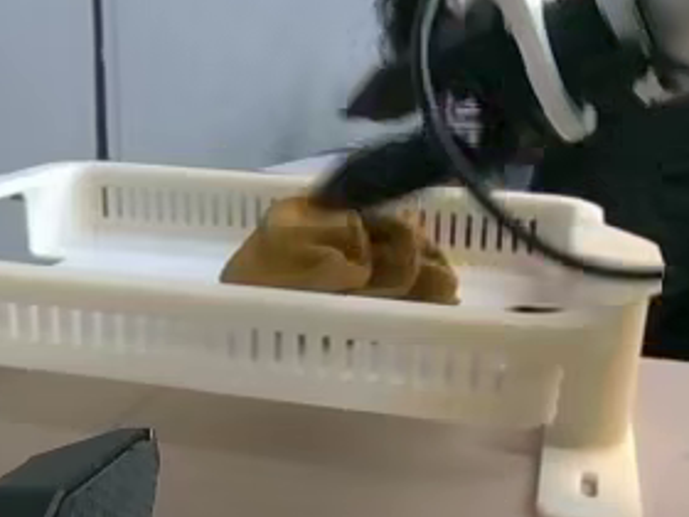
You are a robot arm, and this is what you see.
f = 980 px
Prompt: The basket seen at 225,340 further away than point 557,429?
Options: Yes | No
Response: No

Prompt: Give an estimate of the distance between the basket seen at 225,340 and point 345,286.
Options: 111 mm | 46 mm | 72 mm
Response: 72 mm

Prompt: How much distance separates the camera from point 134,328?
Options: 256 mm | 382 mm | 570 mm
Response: 382 mm

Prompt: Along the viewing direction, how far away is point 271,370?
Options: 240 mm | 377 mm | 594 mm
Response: 377 mm

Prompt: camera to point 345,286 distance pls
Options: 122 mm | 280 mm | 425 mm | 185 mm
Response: 425 mm

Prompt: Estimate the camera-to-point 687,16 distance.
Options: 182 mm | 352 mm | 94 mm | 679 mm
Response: 352 mm

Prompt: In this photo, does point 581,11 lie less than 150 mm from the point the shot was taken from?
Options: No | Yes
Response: No

